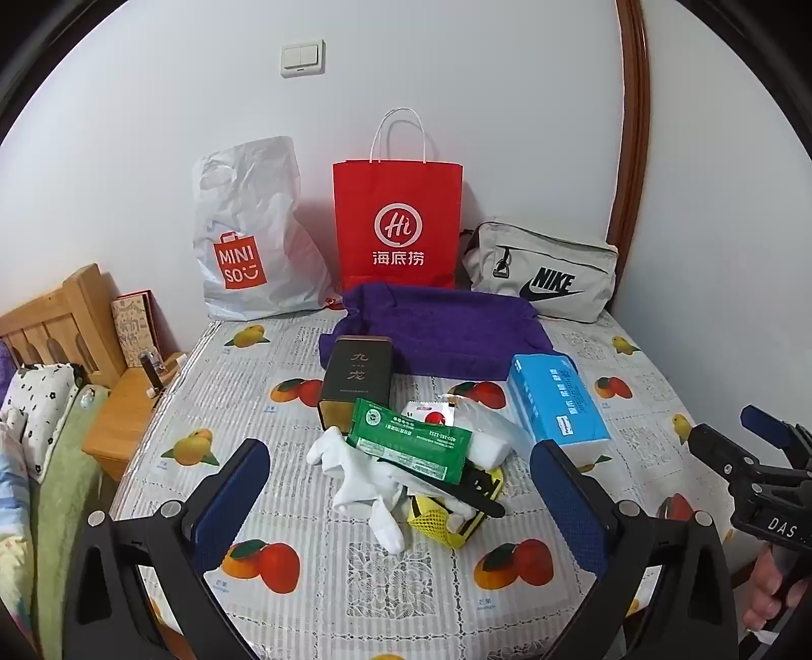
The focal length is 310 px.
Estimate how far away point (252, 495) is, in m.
0.086
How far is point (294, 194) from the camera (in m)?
0.441
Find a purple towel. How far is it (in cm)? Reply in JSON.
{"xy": [446, 333], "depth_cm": 52.9}
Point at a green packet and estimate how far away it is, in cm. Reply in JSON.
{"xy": [432, 450], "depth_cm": 29.0}
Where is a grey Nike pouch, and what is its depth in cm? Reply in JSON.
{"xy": [565, 278], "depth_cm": 56.1}
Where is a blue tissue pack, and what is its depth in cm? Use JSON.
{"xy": [553, 404], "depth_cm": 33.4}
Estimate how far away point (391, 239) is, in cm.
54.9
